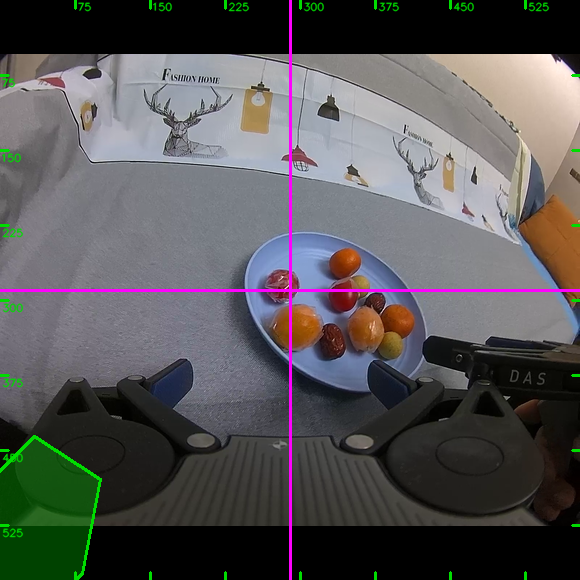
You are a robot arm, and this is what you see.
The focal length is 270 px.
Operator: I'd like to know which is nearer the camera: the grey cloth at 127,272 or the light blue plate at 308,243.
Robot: The grey cloth
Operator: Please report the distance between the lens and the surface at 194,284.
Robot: 254 mm
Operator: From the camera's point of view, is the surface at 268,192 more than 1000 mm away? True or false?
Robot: False
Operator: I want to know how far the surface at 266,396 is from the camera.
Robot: 201 mm
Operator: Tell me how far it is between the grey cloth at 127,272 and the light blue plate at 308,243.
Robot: 208 mm
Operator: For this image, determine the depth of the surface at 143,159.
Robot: 392 mm
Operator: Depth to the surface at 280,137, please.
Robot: 513 mm
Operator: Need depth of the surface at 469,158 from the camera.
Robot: 692 mm
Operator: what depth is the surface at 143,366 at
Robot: 185 mm
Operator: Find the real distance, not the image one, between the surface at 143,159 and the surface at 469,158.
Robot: 991 mm
